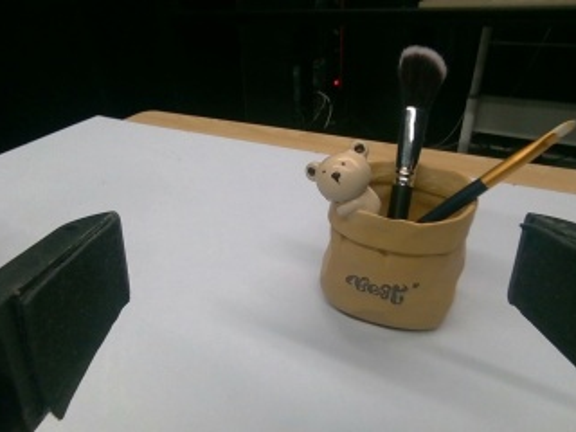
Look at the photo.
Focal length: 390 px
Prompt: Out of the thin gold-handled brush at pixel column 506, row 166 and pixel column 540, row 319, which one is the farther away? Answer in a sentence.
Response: Between the thin gold-handled brush at pixel column 506, row 166 and pixel column 540, row 319, the one lying at greater depth is the thin gold-handled brush at pixel column 506, row 166.

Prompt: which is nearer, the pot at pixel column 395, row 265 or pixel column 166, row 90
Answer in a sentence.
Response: For the pot at pixel column 395, row 265 versus pixel column 166, row 90, closer to the camera is the pot at pixel column 395, row 265.

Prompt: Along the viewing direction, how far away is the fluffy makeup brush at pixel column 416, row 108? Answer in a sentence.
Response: The camera sees the fluffy makeup brush at pixel column 416, row 108 at a depth of 22.7 cm.

